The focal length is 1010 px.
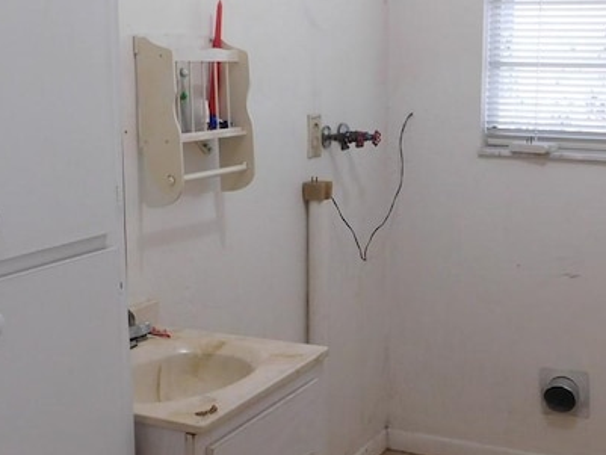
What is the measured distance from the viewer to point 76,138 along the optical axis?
156 cm

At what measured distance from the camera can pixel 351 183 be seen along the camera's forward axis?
10.5 ft

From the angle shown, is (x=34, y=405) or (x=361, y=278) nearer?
(x=34, y=405)

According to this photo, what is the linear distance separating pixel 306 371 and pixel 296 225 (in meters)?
0.93

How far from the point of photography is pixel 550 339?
3.29 m

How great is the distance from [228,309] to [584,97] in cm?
136

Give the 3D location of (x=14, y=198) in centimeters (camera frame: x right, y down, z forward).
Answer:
(-41, -4, 144)

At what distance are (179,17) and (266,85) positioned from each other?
420mm

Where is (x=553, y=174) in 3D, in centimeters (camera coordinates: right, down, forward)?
(80, -17, 319)

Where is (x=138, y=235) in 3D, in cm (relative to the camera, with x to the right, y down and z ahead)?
(-36, 2, 224)

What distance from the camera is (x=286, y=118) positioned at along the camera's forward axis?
2.79m

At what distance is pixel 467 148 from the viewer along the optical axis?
10.8ft

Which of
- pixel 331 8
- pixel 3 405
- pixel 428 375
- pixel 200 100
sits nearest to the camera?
pixel 3 405

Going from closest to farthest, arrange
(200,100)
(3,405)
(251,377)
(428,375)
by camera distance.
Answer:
1. (3,405)
2. (251,377)
3. (200,100)
4. (428,375)

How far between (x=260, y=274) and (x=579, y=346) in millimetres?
1157

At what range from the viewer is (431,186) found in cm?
338

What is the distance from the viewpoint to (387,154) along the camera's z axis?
11.2ft

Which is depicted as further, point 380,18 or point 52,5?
point 380,18

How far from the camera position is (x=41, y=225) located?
4.92 ft

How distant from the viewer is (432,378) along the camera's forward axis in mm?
3508

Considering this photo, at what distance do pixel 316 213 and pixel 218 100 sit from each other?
2.11 feet

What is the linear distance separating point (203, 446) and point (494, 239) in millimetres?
1787

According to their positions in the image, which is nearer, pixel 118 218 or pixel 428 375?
pixel 118 218
